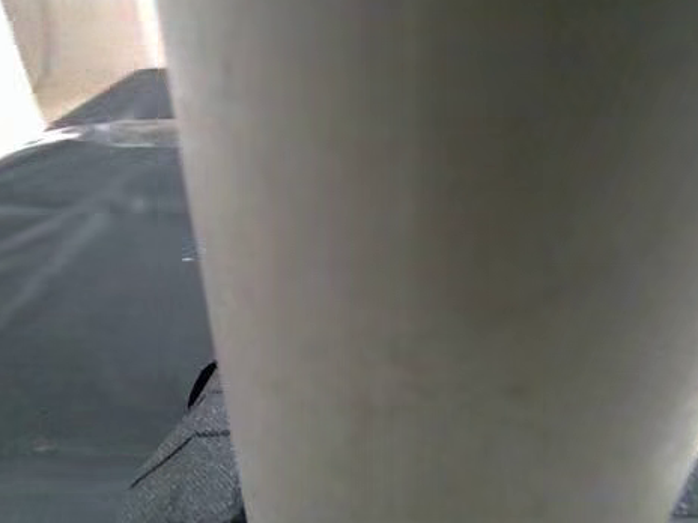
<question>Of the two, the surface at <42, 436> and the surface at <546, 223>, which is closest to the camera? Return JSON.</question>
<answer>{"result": "surface at <546, 223>"}</answer>
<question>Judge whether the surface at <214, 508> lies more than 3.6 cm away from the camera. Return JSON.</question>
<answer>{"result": true}</answer>
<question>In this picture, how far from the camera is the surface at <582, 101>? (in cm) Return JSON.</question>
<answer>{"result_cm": 3.8}</answer>
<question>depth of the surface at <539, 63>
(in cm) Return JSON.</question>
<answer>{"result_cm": 3.7}</answer>
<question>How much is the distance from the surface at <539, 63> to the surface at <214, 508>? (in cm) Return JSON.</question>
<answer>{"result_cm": 5.0}</answer>
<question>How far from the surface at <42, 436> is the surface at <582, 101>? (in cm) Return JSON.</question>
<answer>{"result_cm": 28.2}</answer>
